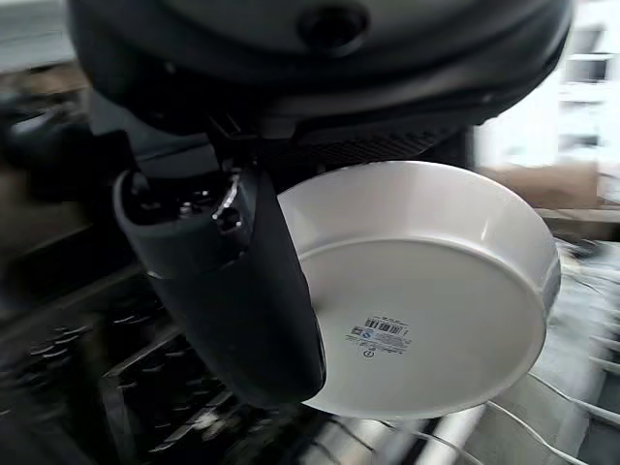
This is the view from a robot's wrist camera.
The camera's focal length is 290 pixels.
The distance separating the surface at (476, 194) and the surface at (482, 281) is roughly 0.030 metres.
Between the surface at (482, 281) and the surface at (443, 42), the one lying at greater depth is the surface at (482, 281).
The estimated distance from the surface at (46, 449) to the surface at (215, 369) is 0.163 metres.
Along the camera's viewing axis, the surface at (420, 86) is 0.047 metres out.
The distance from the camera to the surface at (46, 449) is 0.155 metres.
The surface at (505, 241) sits 0.096 metres from the camera.
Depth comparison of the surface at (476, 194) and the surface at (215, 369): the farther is the surface at (476, 194).
